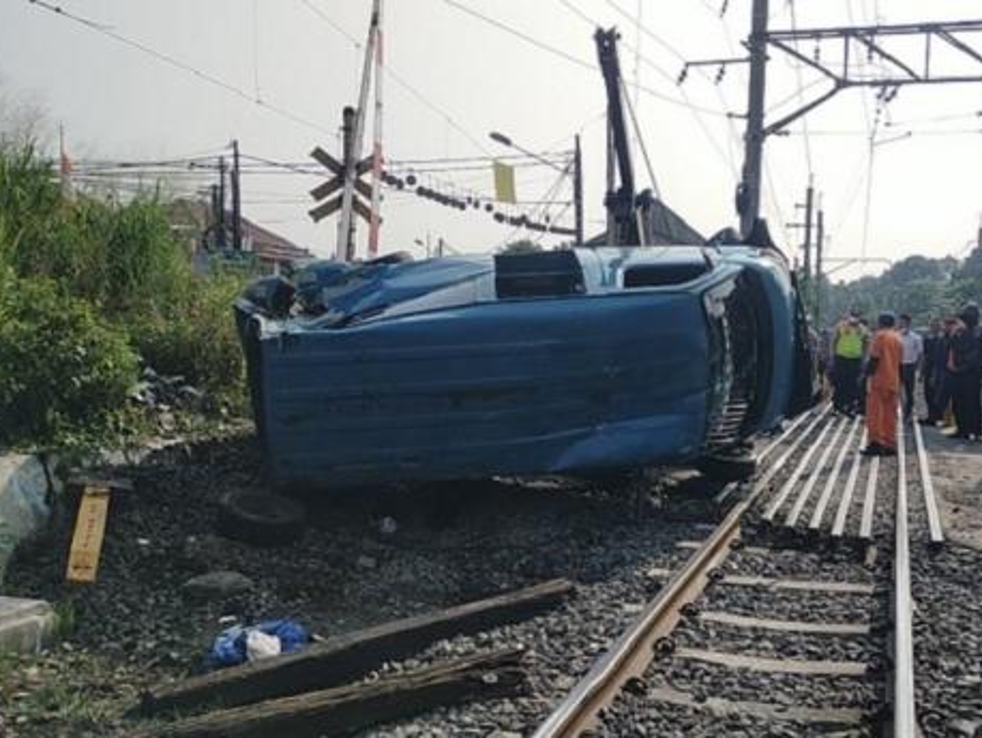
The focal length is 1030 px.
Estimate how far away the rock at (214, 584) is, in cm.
519.1
